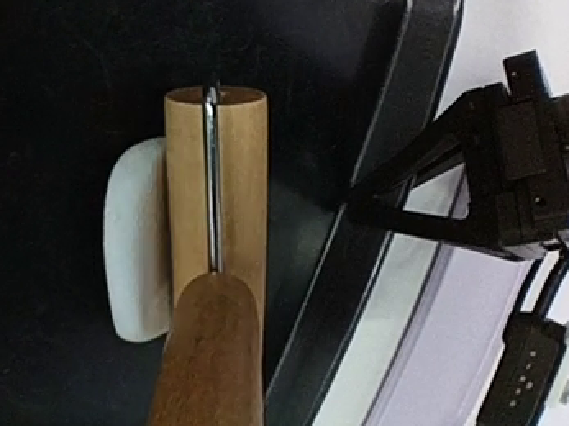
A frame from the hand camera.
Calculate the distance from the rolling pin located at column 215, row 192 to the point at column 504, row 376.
13.7 cm
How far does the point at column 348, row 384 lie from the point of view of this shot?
33.6 cm
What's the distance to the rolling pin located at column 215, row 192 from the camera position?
14.7 cm
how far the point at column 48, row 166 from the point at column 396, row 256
22.0 cm
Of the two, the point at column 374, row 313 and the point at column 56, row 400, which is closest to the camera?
The point at column 56, row 400
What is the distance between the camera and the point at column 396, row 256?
32.4 cm
